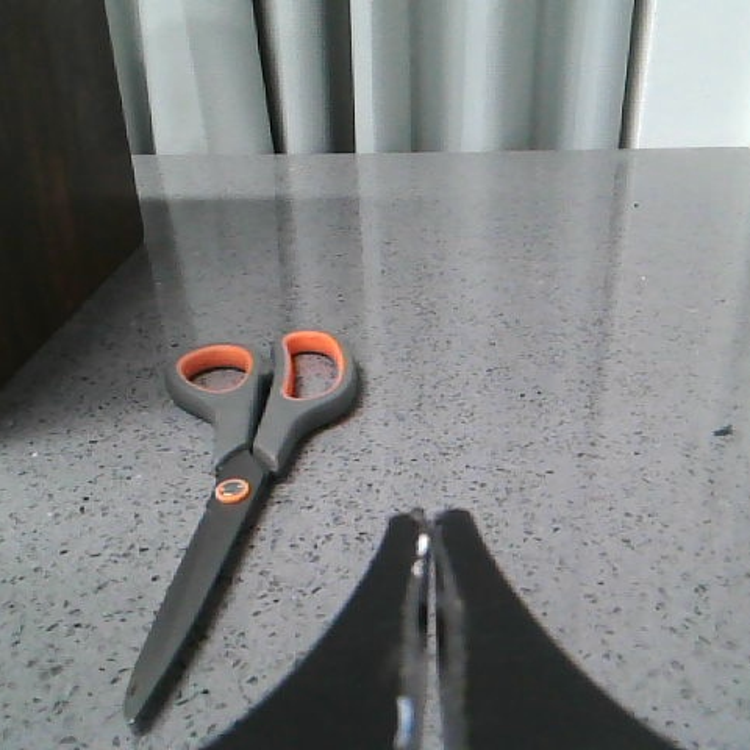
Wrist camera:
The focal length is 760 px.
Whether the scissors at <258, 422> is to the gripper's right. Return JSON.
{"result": false}
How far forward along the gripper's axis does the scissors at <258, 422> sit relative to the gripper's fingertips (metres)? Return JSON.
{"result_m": 0.164}
